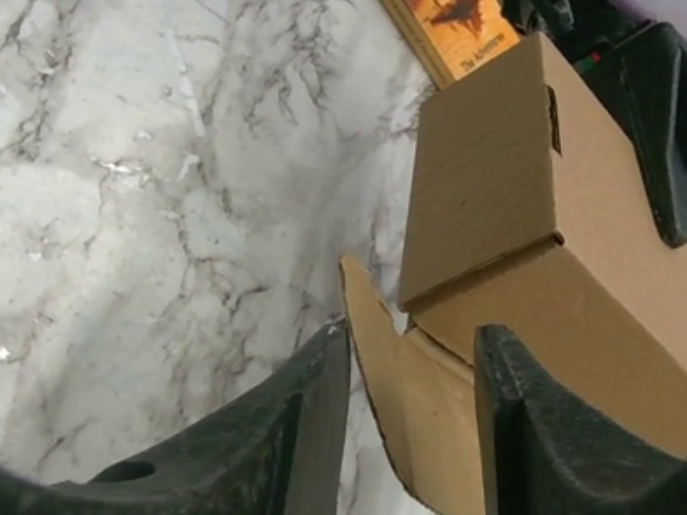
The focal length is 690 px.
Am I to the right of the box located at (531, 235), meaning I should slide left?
No.

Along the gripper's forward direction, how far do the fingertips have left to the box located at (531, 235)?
About 27 millimetres.

